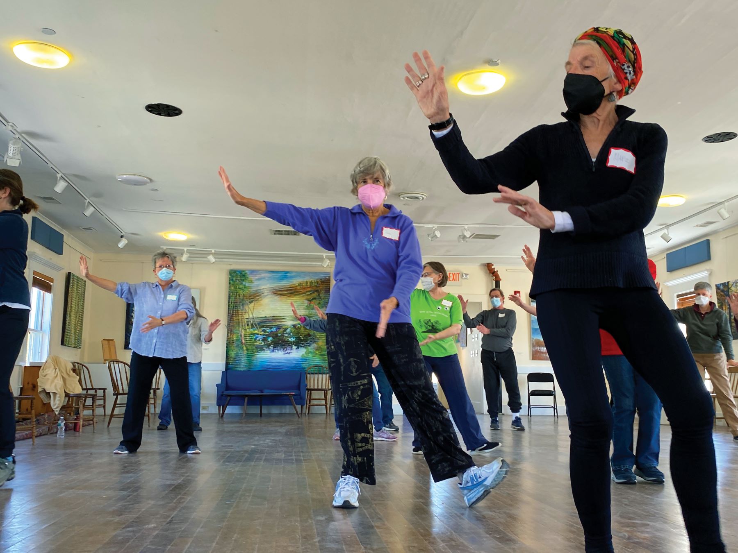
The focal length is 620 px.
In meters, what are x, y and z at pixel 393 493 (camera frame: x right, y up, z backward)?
(0.11, -1.02, -2.93)

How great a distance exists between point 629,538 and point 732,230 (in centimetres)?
894

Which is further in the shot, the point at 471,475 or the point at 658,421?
the point at 658,421

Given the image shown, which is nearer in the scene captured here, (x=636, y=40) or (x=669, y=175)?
(x=636, y=40)

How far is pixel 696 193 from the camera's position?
25.9 feet

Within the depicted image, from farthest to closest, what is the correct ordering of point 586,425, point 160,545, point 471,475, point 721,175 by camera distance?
point 721,175 > point 471,475 > point 160,545 > point 586,425

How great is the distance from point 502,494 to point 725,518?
92 centimetres

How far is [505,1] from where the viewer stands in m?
3.94

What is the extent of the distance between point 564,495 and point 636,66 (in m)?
2.12

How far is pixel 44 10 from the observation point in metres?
4.12

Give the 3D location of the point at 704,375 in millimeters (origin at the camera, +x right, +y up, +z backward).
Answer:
(5034, -1493, -9336)

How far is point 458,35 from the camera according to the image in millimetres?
4324

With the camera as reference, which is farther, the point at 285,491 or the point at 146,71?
the point at 146,71

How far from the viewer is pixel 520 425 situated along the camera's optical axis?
7.48 m

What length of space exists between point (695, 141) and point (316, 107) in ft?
12.6

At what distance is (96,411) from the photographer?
10.8 m

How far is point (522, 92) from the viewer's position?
205 inches

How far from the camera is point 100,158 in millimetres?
6820

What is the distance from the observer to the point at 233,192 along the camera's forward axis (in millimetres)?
2510

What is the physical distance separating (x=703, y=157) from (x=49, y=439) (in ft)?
24.1

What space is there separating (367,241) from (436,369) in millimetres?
1937

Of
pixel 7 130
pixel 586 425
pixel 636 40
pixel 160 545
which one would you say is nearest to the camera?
pixel 586 425

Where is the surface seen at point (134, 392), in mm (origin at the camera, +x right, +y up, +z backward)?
(-1655, -821, -4391)
